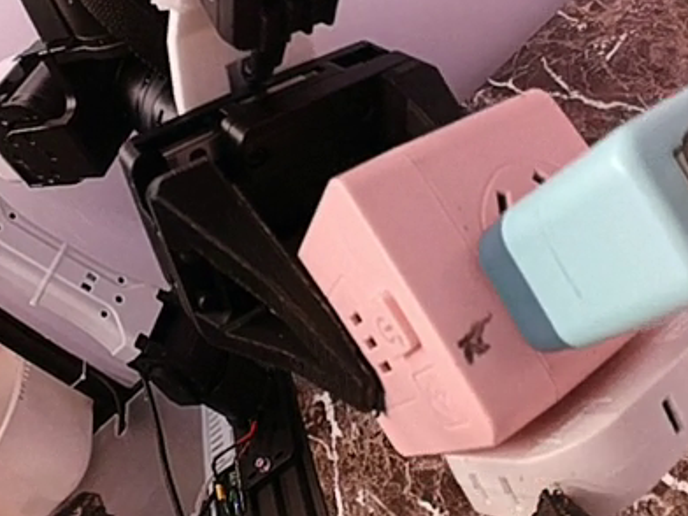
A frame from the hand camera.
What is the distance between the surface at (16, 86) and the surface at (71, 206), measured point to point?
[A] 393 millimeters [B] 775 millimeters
[A] 393 millimeters
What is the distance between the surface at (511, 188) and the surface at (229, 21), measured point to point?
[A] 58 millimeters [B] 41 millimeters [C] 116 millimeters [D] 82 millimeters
[D] 82 millimeters
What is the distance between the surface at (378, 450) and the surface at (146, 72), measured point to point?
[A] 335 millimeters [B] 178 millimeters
[A] 335 millimeters
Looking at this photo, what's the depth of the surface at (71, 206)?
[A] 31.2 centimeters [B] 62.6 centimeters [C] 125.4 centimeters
[B] 62.6 centimeters
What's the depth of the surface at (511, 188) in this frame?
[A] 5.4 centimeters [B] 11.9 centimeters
[B] 11.9 centimeters
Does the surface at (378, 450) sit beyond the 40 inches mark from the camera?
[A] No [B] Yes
[A] No
